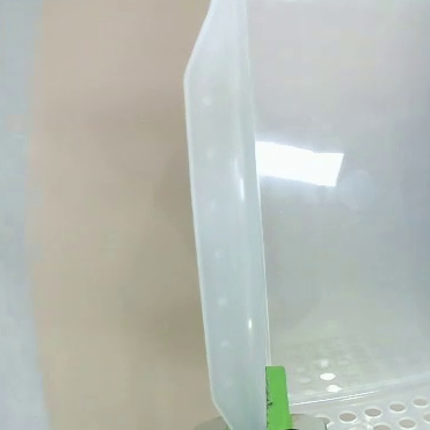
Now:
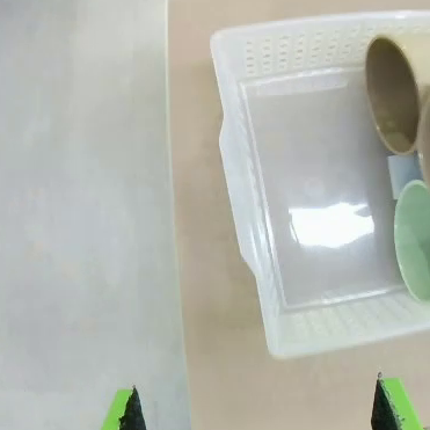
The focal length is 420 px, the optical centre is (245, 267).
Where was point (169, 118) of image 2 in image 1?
[34, 84]
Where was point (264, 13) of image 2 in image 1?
out of view
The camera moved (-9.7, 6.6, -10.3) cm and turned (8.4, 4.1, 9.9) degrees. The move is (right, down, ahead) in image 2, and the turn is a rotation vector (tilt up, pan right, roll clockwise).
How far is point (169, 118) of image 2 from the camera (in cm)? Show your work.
Same point in image 1: (34, 84)
Lens distortion: too large to triangulate
Depth ≈ 32.0 cm
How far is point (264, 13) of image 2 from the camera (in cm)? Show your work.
Same point in image 1: out of view, so can't triangulate
Depth ≈ 30.4 cm
